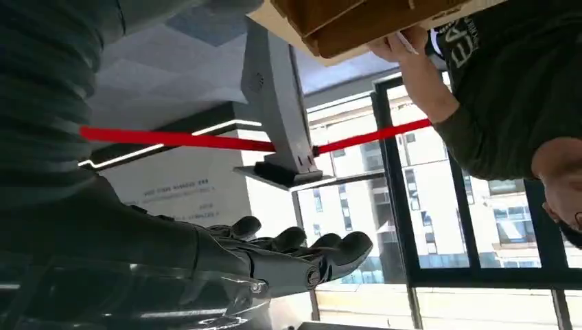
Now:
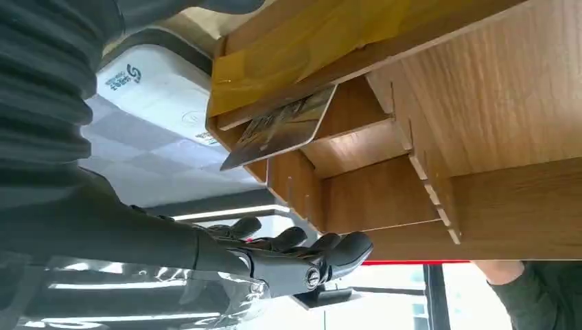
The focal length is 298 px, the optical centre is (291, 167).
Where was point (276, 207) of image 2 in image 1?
[237, 122]
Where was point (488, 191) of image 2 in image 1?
out of view
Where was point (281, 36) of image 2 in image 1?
out of view
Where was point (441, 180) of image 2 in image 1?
out of view
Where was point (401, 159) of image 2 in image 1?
out of view
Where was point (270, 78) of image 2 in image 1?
out of view
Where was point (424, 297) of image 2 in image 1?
[384, 178]
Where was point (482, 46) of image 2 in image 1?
out of view
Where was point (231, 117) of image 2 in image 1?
out of view
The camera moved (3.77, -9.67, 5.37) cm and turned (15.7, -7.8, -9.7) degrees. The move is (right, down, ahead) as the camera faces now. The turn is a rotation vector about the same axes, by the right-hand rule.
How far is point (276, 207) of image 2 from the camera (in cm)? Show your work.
Same point in image 1: (237, 122)
Lens distortion: small
With the camera's turn undone = (237, 122) rotated by (-15.7, 7.8, 9.7) degrees = (280, 199)
Parallax in y = 199 - 207 = -8 px, too small to triangulate
Depth by eye ~ 318.1 cm
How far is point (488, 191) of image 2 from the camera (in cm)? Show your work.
Same point in image 1: out of view, so can't triangulate
Depth by eye ~ 20.7 cm
